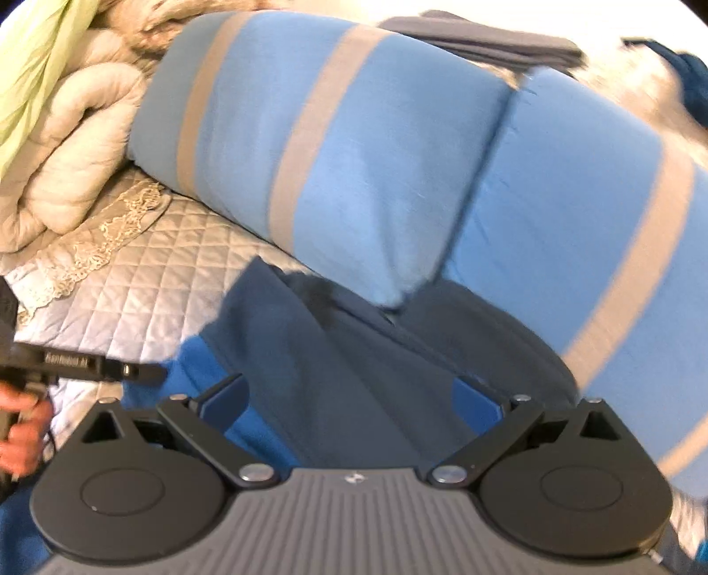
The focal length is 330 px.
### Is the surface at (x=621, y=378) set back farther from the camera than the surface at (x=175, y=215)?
no

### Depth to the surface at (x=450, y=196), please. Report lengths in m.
approximately 0.317 metres

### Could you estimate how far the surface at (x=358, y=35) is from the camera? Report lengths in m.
approximately 0.289 metres

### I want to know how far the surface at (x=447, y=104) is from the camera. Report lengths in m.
approximately 0.288 metres

